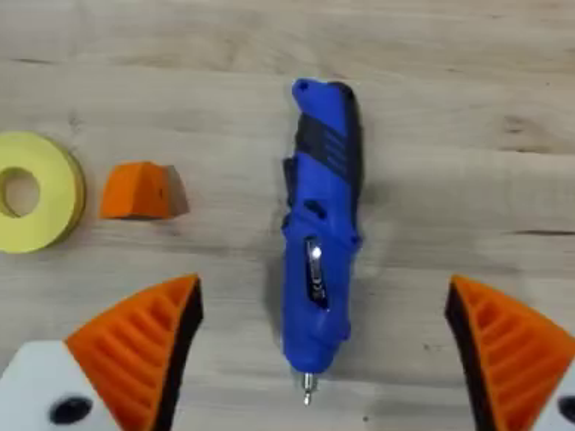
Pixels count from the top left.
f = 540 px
> How long is the screwdriver physically? Measure in centimetres.
20.5
> I'd like to know the width of the screwdriver. Measure in centimetres.
5.4
> From this vantage point, how far off is the yellow roll? Measure in centimetres.
41.2
